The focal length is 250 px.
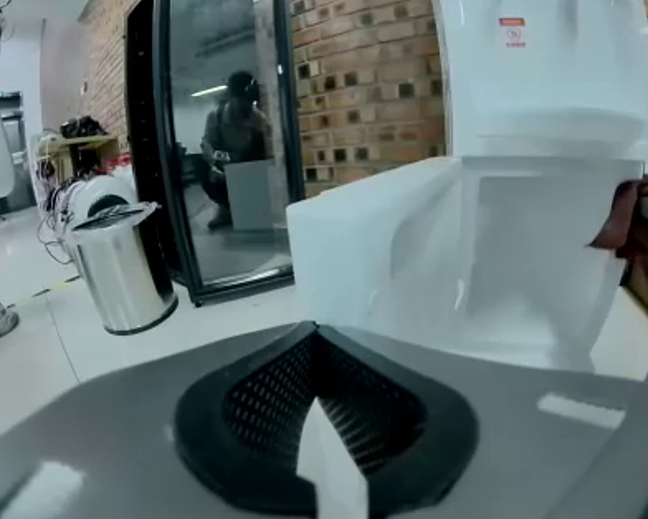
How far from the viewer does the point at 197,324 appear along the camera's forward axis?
25.21 inches

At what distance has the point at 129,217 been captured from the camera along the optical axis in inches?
21.32

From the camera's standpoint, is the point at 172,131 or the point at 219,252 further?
the point at 219,252

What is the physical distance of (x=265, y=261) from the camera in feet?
2.558

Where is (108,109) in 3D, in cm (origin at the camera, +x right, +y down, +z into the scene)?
(-178.2, -111.6, 139.7)

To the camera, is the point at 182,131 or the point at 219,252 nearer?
the point at 182,131

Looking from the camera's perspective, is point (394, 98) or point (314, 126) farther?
point (314, 126)

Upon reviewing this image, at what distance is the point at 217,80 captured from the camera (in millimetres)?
513

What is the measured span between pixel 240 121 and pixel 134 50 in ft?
1.769

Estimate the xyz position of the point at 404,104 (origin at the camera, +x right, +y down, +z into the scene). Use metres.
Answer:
(0.235, -0.432, 0.602)

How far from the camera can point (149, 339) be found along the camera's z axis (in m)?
0.584

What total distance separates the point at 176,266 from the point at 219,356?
2.640 feet

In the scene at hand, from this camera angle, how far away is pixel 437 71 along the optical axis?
52.0cm

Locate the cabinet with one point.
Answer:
[529,258]

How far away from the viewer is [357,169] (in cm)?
75.4

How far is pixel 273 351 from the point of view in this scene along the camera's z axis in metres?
0.092

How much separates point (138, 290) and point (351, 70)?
887mm

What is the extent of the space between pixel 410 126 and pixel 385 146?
0.095 m
